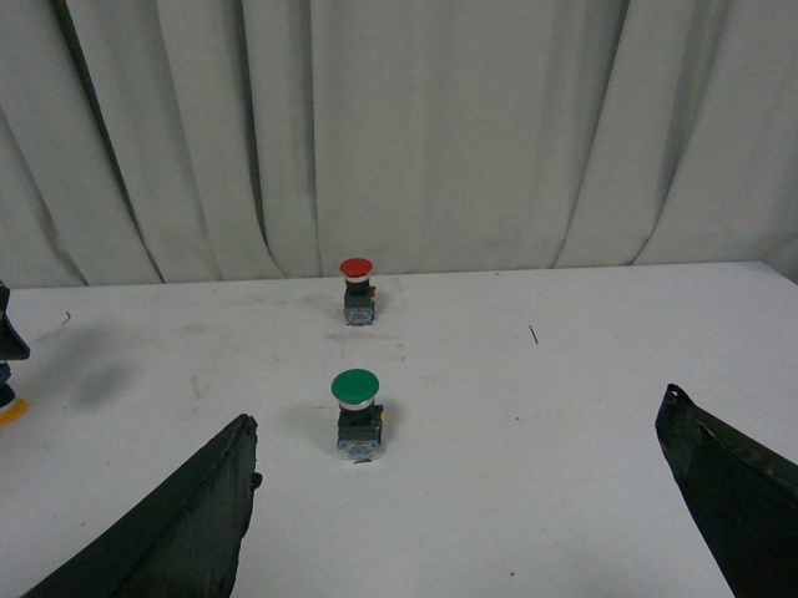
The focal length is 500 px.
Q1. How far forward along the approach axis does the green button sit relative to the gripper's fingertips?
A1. About 9.1 in

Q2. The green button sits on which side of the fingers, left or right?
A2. Left

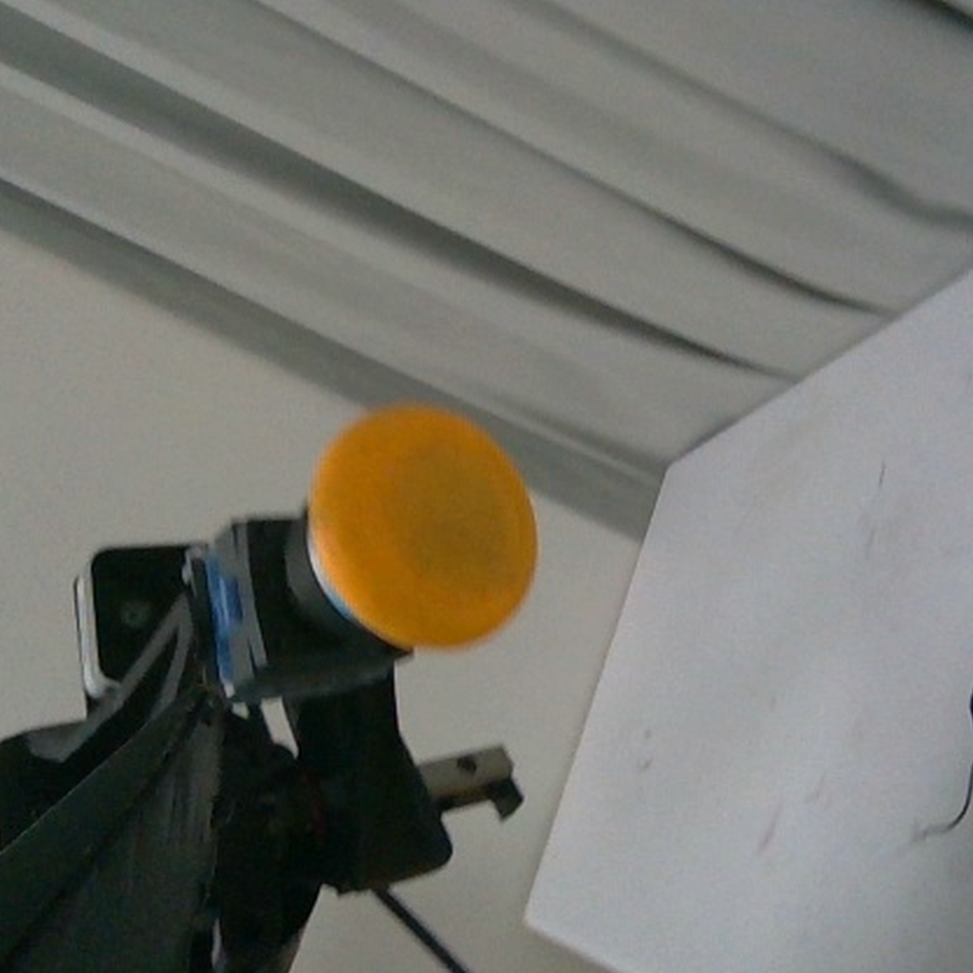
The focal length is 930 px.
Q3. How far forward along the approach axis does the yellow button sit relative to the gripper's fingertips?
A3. About 1.8 in

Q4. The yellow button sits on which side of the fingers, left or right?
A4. Left

